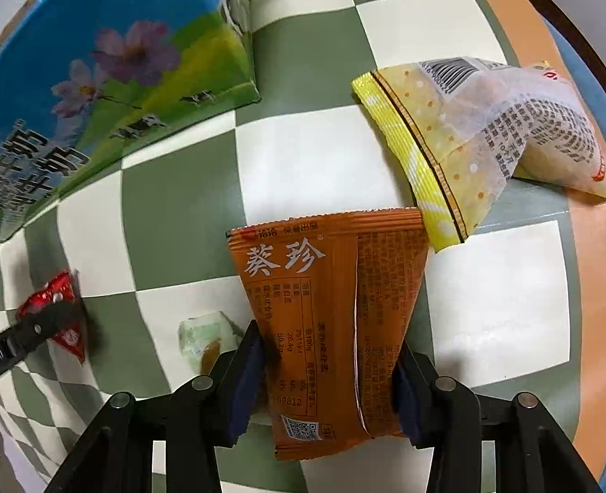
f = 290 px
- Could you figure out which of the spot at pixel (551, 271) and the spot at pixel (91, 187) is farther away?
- The spot at pixel (91, 187).
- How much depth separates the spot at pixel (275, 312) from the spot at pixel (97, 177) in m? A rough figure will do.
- Approximately 0.08m.
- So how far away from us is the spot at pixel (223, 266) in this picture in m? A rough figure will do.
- Approximately 0.14m.
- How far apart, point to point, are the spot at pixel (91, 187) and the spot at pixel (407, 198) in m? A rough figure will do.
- Approximately 0.21m.
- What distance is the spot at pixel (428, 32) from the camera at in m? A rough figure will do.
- Approximately 0.12m.
